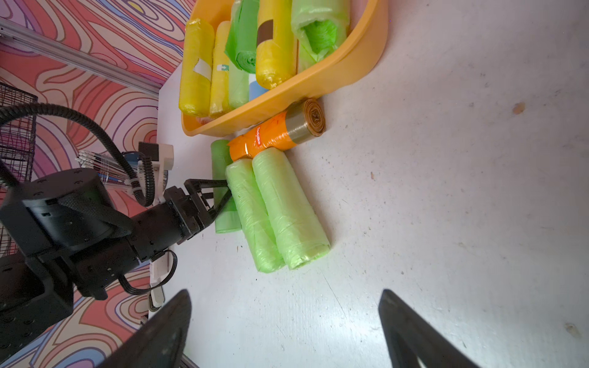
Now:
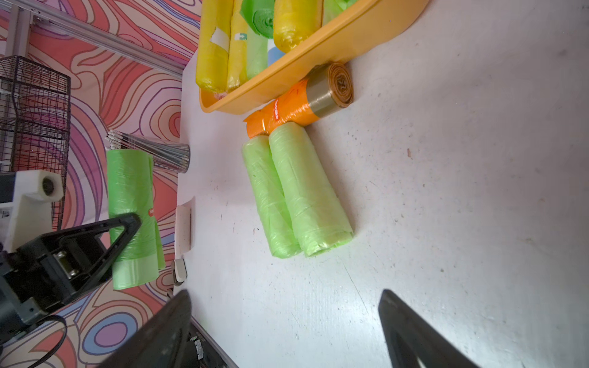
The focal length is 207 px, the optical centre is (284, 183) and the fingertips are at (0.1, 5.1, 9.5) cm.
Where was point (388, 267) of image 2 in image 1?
[360, 273]
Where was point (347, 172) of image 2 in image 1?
[322, 191]
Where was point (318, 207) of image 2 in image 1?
[299, 224]
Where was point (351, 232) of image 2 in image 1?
[328, 245]
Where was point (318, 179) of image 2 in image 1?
[298, 199]
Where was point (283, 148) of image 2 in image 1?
[266, 171]
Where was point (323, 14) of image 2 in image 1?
[298, 61]
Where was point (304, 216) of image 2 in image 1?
[287, 233]
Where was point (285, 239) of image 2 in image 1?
[270, 254]
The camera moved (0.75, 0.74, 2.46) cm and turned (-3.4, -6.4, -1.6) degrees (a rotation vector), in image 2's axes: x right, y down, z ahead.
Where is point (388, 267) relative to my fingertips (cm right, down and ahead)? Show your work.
In image 1: (360, 273)
Lens distortion: small
With the camera's turn undone = (360, 273) rotated by (3.4, 6.4, 1.6) degrees = (383, 265)
Disparity in x = 383 - 388 = -5 px, too small to triangulate
Estimated depth ~ 18.8 cm
Right of the camera ~ 9.5 cm
Down from the camera ~ 7.1 cm
From the fingertips = (right, down, depth) - fingertips = (9.5, 7.1, 18.8) - (0.1, 5.1, 9.5) = (9.4, 2.0, 9.3) cm
Between the fingers? no
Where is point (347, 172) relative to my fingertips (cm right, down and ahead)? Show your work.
In image 1: (322, 191)
Lens distortion: small
With the camera's turn undone = (322, 191) rotated by (3.4, 6.4, 1.6) degrees = (346, 180)
Disparity in y = 180 - 172 = 8 px, too small to triangulate
Estimated depth ~ 22.5 cm
Right of the camera = (x - centre x) * depth / focal length = (347 - 284) * 22.5 / 207 = 6.8 cm
Down from the camera = (y - centre y) * depth / focal length = (172 - 183) * 22.5 / 207 = -1.2 cm
From the fingertips = (right, down, depth) - fingertips = (6.8, -1.2, 22.5) - (0.1, 5.1, 9.5) = (6.7, -6.3, 13.0) cm
Between the fingers? no
